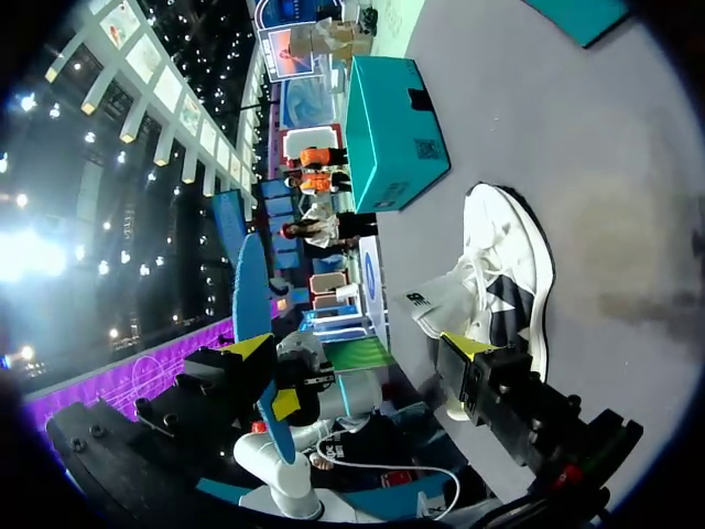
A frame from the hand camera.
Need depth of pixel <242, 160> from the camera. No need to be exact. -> around 726 cm
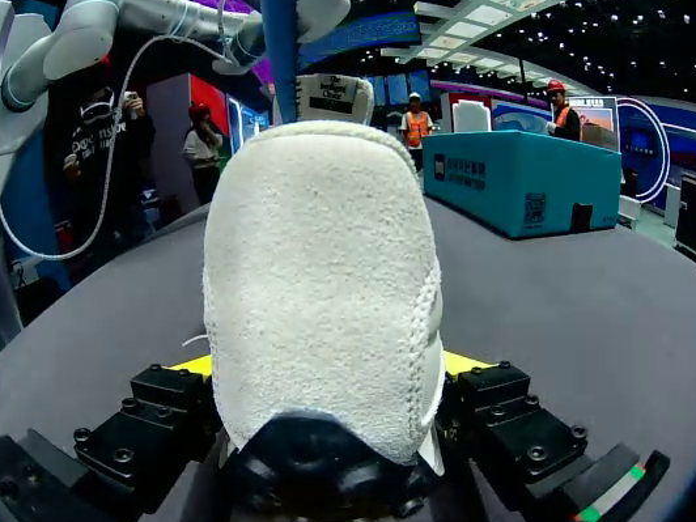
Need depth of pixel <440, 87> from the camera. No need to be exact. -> around 585 cm
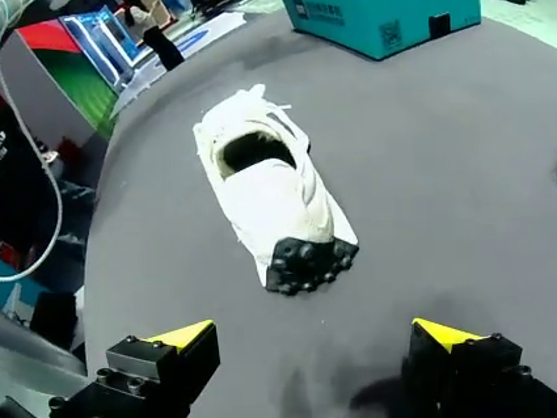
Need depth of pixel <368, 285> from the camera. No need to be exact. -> around 21 cm
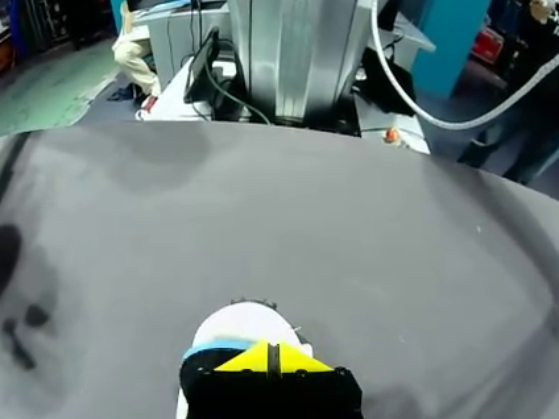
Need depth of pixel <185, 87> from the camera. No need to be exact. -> around 80 cm
